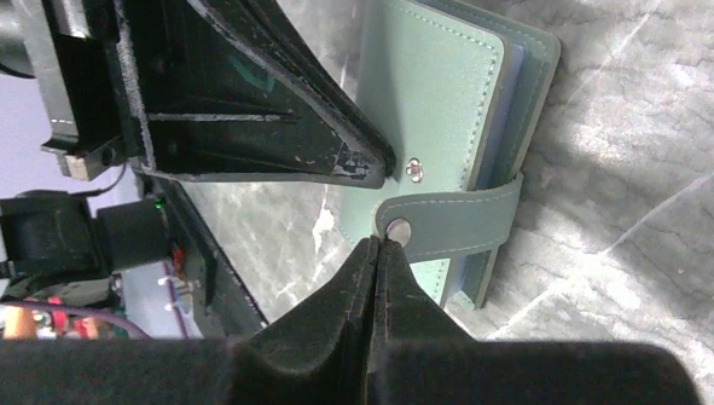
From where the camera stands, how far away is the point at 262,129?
0.18 metres

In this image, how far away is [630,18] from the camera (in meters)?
0.13

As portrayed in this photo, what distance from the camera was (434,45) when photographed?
6.06 inches

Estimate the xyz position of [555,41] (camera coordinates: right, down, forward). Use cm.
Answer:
(5.6, -4.5, 14.3)

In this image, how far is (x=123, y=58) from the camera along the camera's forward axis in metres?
0.16

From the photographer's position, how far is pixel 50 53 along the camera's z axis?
0.16 meters

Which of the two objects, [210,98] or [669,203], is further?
[210,98]

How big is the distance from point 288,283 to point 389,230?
0.21m

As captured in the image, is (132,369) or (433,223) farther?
(433,223)

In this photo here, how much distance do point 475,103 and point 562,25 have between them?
34 mm

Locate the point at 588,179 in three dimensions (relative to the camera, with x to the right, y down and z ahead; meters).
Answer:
(0.067, -0.007, 0.146)

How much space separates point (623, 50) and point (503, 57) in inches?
1.24

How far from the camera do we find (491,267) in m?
0.18

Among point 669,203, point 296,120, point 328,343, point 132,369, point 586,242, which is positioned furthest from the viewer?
point 296,120

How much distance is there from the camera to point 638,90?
129 millimetres

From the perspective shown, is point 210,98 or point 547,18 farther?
point 210,98

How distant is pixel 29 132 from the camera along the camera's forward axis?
2.270 feet

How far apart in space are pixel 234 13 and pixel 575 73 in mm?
102

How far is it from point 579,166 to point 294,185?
0.621 ft

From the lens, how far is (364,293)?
0.335 feet

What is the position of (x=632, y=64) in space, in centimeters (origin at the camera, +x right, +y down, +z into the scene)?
(7.1, -3.5, 12.8)

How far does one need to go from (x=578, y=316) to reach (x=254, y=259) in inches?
10.57

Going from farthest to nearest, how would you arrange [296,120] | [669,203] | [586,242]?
[296,120] > [586,242] > [669,203]
